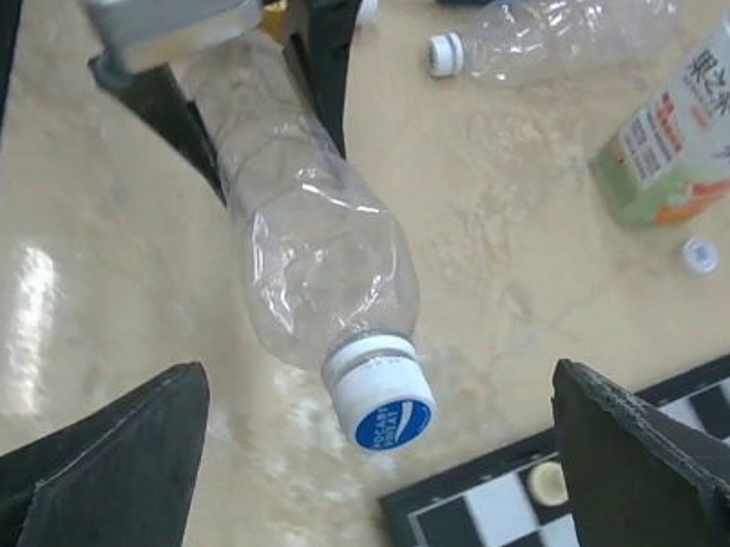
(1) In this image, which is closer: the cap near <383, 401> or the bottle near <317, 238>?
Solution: cap
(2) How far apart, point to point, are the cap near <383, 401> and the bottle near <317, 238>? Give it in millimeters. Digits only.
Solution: 65
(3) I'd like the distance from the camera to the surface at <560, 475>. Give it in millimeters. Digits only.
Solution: 411
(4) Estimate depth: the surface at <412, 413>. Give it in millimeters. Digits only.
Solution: 216
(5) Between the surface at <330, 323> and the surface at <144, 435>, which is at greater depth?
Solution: surface at <330, 323>
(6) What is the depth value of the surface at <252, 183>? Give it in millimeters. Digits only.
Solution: 263
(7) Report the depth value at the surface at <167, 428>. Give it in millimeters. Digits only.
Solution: 122
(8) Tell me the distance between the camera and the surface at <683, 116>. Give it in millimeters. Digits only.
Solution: 469
